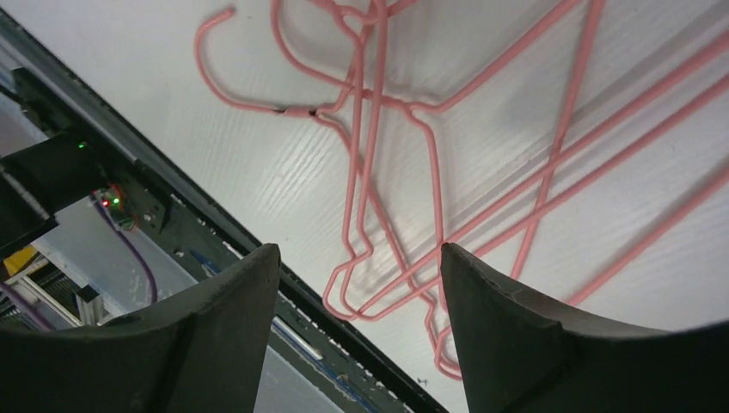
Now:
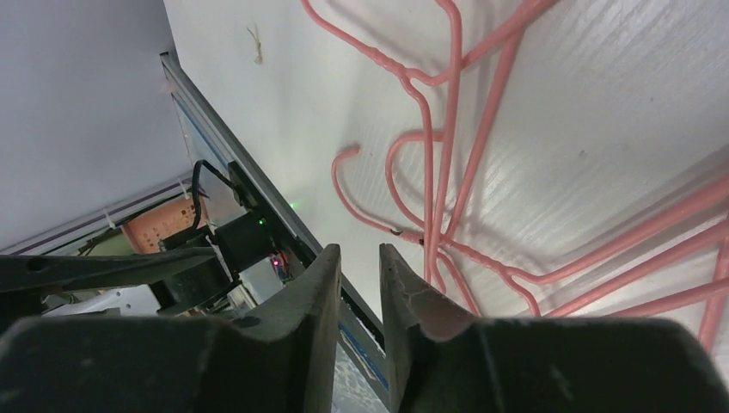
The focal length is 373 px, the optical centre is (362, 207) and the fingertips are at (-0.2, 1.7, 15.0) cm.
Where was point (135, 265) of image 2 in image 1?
out of view
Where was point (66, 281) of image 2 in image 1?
out of view
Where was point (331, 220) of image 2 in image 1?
[190, 122]
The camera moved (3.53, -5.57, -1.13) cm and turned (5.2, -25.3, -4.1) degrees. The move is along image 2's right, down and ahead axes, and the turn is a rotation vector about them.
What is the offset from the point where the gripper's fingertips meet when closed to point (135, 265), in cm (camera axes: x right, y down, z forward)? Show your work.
Match in image 1: out of view, so can't triangulate
Estimated depth: about 20.0 cm
Right of the camera = (x - centre x) * depth / focal length = (135 - 362) * 20.0 / 373 = -12.2 cm
Down from the camera = (y - centre y) * depth / focal length = (265 - 207) * 20.0 / 373 = 3.1 cm
Offset = (right, down, depth) - fingertips = (-12.2, 3.1, 20.0) - (-0.2, 1.7, 15.0) = (-12.0, 1.4, 5.0) cm
If I closed now, would that point be between the fingertips? no
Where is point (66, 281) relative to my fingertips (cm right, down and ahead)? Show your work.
Match in image 1: out of view, so can't triangulate
Estimated depth: about 18.8 cm
Right of the camera: about -15.1 cm
Down from the camera: about 3.8 cm
Offset = (right, down, depth) - fingertips = (-15.1, 3.8, 18.8) - (-0.2, 1.7, 15.0) = (-14.9, 2.1, 3.8) cm
If I closed now, would that point be between the fingertips? no
